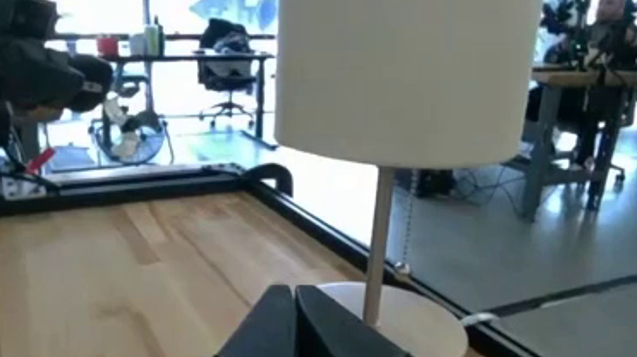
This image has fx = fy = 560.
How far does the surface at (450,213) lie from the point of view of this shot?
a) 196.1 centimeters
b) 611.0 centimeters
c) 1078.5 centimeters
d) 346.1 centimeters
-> d
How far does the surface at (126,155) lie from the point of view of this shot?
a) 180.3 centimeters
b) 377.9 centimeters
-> b
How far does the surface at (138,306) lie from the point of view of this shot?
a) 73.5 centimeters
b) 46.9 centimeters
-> b
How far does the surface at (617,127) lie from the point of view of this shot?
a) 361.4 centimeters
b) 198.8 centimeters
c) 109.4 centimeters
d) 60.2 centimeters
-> a
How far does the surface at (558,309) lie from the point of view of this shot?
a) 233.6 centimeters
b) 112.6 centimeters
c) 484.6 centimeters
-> a
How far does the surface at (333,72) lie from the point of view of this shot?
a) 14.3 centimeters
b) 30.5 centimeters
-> b
